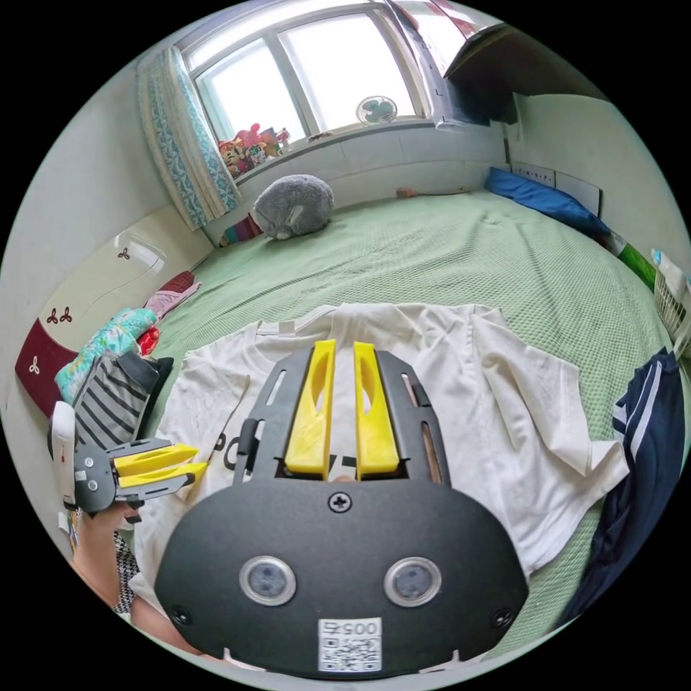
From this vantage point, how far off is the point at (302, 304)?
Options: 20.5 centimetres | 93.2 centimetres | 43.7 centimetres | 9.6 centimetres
43.7 centimetres

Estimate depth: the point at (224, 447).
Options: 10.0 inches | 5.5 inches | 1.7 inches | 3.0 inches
10.0 inches

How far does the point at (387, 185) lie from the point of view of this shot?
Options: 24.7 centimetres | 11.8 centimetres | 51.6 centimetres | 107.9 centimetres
107.9 centimetres

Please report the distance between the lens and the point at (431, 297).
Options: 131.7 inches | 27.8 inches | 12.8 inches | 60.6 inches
12.8 inches

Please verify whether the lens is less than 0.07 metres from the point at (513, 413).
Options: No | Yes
No

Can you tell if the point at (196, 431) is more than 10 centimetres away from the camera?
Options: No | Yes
Yes

